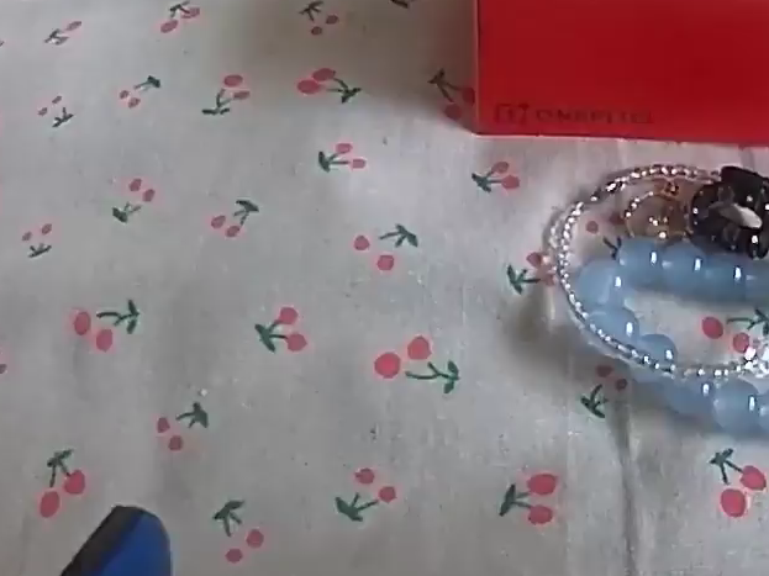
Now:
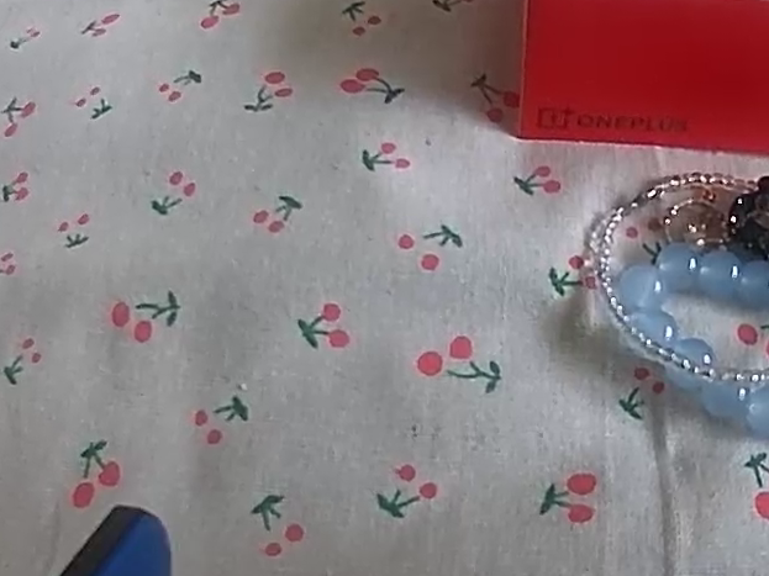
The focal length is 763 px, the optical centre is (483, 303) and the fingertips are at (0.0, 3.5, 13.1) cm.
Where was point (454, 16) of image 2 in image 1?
[413, 13]
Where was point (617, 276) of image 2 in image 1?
[576, 272]
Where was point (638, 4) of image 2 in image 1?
out of view
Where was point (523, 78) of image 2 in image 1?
[478, 73]
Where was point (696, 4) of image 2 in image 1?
out of view
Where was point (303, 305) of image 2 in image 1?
[261, 309]
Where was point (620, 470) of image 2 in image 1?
[582, 470]
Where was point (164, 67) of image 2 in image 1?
[125, 73]
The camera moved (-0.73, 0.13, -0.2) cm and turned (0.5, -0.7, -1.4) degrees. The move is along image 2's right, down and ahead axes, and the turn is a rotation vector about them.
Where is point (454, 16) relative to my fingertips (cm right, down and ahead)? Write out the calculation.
In image 1: (413, 13)
Lens distortion: too large to triangulate
Depth: about 21.9 cm
Right of the camera: about -0.9 cm
Down from the camera: about -8.7 cm
From the fingertips = (right, down, depth) - fingertips = (-0.9, -8.7, 21.9) - (0.0, 3.5, 13.1) = (-0.9, -12.2, 8.8) cm
If I closed now, would that point be between the fingertips? no
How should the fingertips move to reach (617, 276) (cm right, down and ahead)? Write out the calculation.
In image 1: (576, 272)
Lens distortion: small
Corrected for the turn = (576, 272) rotated by (-0.5, 0.7, 1.4) degrees = (586, 281)
Shift in x = 586 - 617 = -31 px
Pixels from centre = 586 - 483 = 103 px
Depth = (focal length * move right - pixels from centre * move ahead) / shift = (763 * (-0.73) - 103 * (-0.2)) / (-31) = (-556.99 - (-20.6)) / (-31) = -536.39 / (-31) = 17.3 cm
Right of the camera = (x - centre x) * depth / focal length = (617 - 483) * 17.3 / 763 = 3.0 cm
Down from the camera = (y - centre y) * depth / focal length = (276 - 303) * 17.3 / 763 = -0.6 cm
From the fingertips = (right, down, depth) - fingertips = (3.0, -0.6, 17.3) - (0.0, 3.5, 13.1) = (3.0, -4.1, 4.2) cm
If I closed now, would that point be between the fingertips? no
